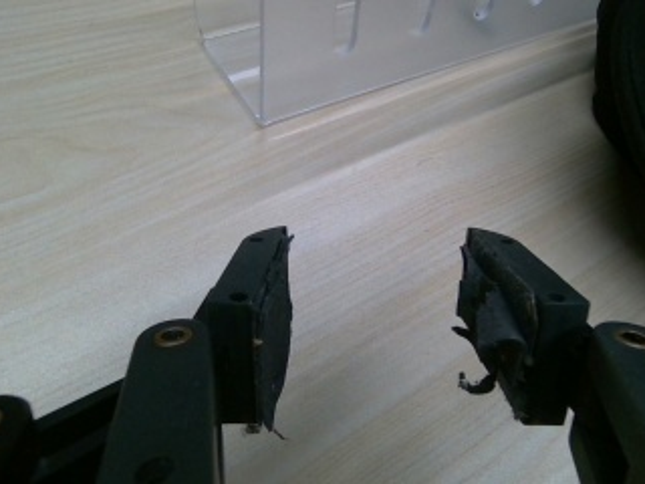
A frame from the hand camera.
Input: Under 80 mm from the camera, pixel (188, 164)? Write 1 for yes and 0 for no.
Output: 0
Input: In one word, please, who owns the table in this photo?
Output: Unknown
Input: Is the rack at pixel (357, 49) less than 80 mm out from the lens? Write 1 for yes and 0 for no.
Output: 0
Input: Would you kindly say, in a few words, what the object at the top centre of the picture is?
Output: A clear plastic stand or holder
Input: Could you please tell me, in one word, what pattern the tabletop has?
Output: Woodgrain
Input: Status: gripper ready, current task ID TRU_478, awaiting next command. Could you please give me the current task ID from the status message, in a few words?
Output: TRU_478
